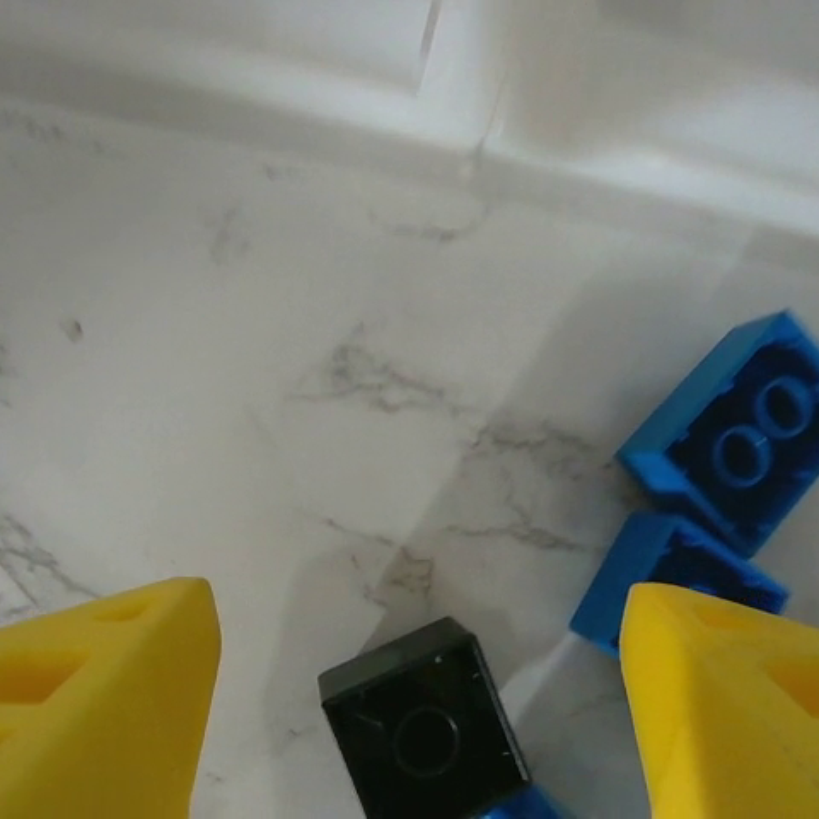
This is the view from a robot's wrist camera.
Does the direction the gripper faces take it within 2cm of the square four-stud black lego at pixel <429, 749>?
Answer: no
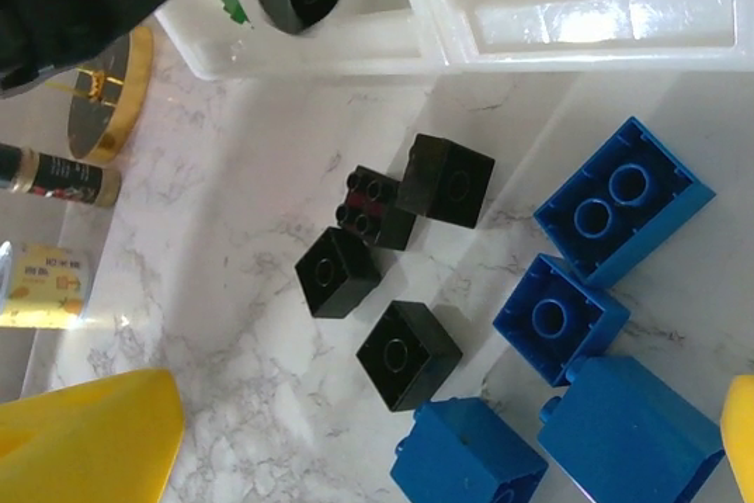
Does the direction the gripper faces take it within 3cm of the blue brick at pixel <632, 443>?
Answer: no
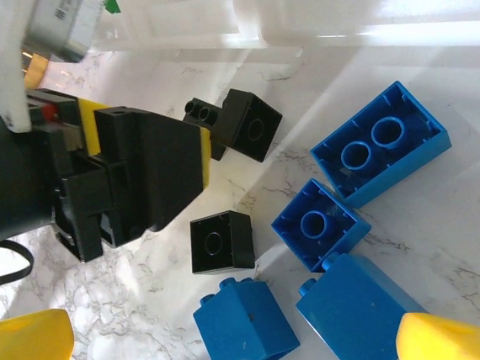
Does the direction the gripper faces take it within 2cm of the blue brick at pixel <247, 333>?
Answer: no
